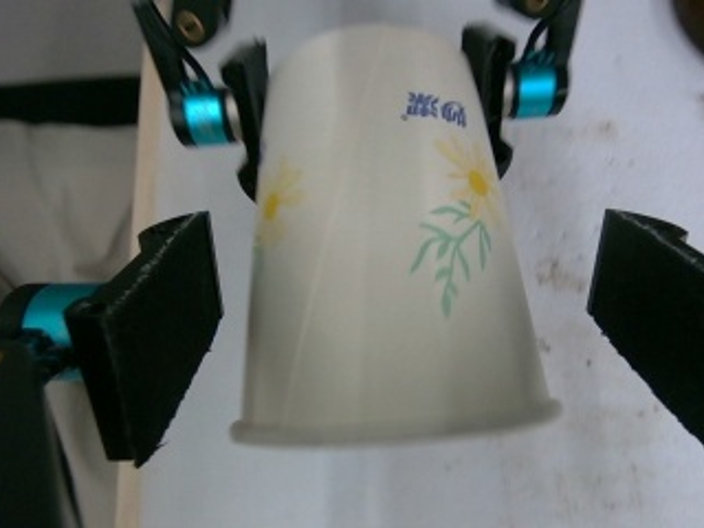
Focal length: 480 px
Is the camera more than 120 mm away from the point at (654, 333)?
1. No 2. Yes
1
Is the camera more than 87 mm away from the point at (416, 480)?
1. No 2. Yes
2
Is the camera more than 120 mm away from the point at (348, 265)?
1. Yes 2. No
2
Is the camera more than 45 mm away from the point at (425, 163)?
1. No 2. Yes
2
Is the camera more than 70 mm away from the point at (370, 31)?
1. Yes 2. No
1
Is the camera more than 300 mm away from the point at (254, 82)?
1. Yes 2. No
2
